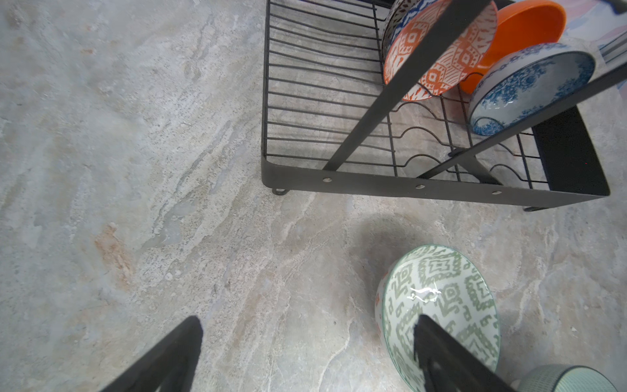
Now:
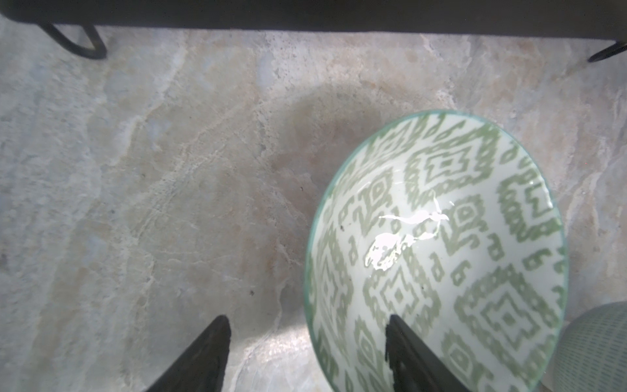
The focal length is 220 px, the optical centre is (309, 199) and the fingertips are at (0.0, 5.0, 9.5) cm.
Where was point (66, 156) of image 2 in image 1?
[261, 238]
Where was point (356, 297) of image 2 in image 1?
[392, 333]
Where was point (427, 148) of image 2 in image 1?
[429, 257]
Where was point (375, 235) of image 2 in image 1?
[402, 298]
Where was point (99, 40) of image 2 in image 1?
[285, 189]
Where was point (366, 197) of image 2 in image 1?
[398, 277]
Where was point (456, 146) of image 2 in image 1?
[443, 258]
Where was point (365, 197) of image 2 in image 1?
[398, 276]
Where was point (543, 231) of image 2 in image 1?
[487, 305]
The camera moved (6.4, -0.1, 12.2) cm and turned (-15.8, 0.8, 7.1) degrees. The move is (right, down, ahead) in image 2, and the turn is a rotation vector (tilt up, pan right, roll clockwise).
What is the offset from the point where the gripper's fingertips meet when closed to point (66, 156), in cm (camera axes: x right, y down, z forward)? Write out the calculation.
In image 1: (261, 238)
Lens distortion: small
Corrected for the turn = (261, 238) rotated by (15.8, -0.8, -7.1) degrees = (260, 183)
Disparity in x = 260 - 66 = 194 px
Pixels from centre = 260 - 309 = -49 px
Depth = (focal length * move right - pixels from centre * move ahead) / disparity = (220 * 6.4 - (-49) * 12.2) / 194 = (1408 - (-597.8)) / 194 = 2005.8 / 194 = 10.3 cm
Right of the camera = (x - centre x) * depth / focal length = (66 - 309) * 10.3 / 220 = -11.4 cm
Down from the camera = (y - centre y) * depth / focal length = (156 - 199) * 10.3 / 220 = -2.0 cm
Offset = (right, down, depth) - fingertips = (-11.4, -2.0, 10.3) - (0.0, 5.0, 9.5) = (-11.4, -7.0, 0.8) cm
Between the fingers? no
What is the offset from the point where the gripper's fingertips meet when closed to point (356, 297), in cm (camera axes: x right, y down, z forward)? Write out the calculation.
In image 1: (392, 333)
Lens distortion: small, but non-square pixels can throw off triangulation
Depth ≈ 11.9 cm
Right of the camera ≈ 2.6 cm
Down from the camera ≈ 5.0 cm
Offset = (right, down, depth) - fingertips = (2.6, 5.0, 11.9) - (0.0, 5.0, 9.5) = (2.6, 0.0, 2.4) cm
Between the fingers? no
